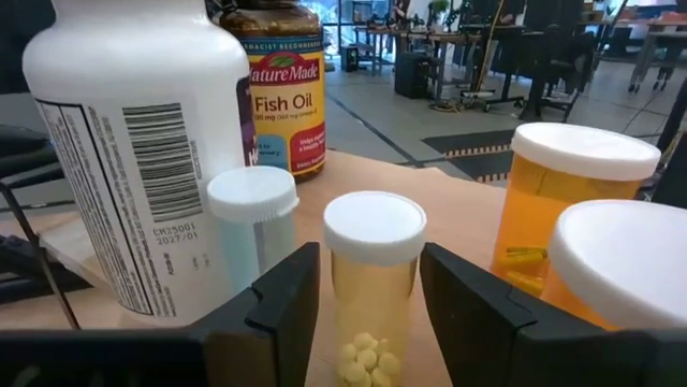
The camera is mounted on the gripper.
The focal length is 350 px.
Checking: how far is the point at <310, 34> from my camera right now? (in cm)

21.2 cm

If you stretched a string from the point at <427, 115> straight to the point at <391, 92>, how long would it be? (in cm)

121.5 cm

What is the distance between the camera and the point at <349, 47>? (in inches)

227.3 in

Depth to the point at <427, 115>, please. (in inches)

157.2 in

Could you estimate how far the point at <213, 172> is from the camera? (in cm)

11.3 cm

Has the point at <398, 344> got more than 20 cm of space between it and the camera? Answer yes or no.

No

